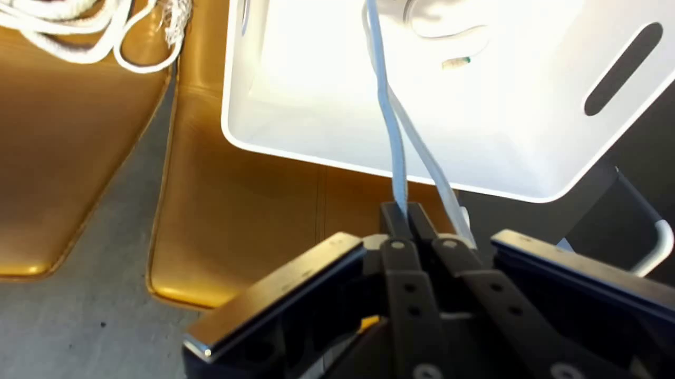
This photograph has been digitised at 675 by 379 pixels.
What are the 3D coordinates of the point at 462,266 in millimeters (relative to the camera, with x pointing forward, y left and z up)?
(117, -38, -23)

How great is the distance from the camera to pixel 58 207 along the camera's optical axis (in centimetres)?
34.5

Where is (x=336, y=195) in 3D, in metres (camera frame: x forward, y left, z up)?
(0.496, 0.001, -0.007)

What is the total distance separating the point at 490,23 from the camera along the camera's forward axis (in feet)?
1.527

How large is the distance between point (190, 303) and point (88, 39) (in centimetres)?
32.4

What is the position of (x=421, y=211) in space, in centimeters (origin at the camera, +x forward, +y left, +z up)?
(15.9, -3.4, -0.9)

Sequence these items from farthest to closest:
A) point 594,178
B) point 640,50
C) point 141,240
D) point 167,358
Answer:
1. point 594,178
2. point 141,240
3. point 167,358
4. point 640,50

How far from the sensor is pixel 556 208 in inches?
44.10

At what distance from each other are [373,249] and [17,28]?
51.4cm

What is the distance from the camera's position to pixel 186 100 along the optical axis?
47.8 centimetres

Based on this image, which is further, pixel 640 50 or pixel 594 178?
pixel 594 178

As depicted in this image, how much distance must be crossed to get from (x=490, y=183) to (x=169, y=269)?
35.8 cm

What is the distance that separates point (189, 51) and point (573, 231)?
120.0 centimetres

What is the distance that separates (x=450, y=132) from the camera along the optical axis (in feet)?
1.702

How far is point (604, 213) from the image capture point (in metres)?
1.108

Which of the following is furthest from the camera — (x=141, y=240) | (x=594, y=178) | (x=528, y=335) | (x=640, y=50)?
(x=594, y=178)

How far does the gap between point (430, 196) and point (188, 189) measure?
0.316 meters

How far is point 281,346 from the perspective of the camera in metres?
0.087

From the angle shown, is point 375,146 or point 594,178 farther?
point 594,178

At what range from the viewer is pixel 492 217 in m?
1.134

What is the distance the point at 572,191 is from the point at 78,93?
1.148m

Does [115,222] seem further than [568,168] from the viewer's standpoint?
Yes

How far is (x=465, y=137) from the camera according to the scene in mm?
519
